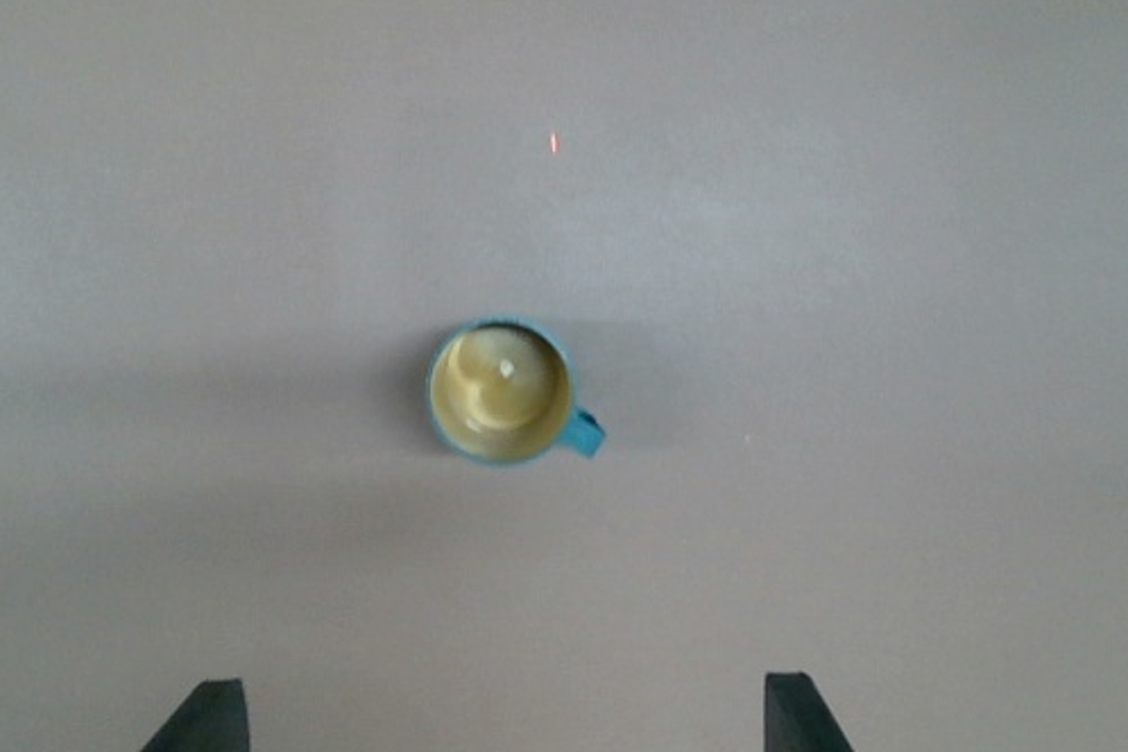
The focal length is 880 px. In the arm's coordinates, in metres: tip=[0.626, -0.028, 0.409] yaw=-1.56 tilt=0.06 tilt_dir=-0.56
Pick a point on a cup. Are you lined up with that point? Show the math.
Cup: at (501, 395)
Where the gripper would land: (524, 422)
Error right in the image ≈ -0.015 m
Error up in the image ≈ 0.018 m
Image right, in the arm's axes = (cos(yaw), sin(yaw)) = (cos(-1.56), sin(-1.56)) = (0.011, -1.000)
Image up, in the arm's axes = (-sin(yaw), cos(yaw)) = (1.000, 0.011)
Move = error right × image right + error up × image up = -0.015 × (0.011, -1.000) + 0.018 × (1.000, 0.011) = (0.018, 0.015) m
Goal = tip + move = (0.626, -0.028) + (0.018, 0.015) = (0.644, -0.013) m
Length of the move = √(0.018² + 0.015²) = 0.023 m
Lined up (within 0.02 m)? 0.023 ≥ 0.02, so no
